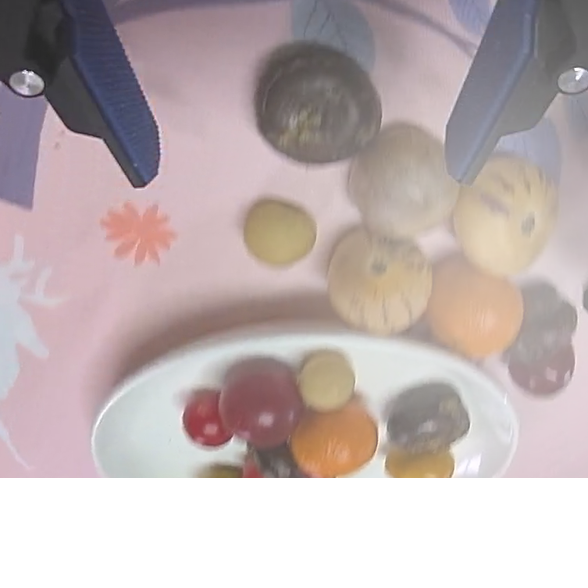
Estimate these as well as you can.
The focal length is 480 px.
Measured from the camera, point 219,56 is 16 centimeters away.
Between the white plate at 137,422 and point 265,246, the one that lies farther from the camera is the white plate at 137,422.
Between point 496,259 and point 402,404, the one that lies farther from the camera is point 402,404.
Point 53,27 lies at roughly 7 centimeters from the camera.
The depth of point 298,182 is 19 centimeters.
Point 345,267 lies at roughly 19 centimeters from the camera.
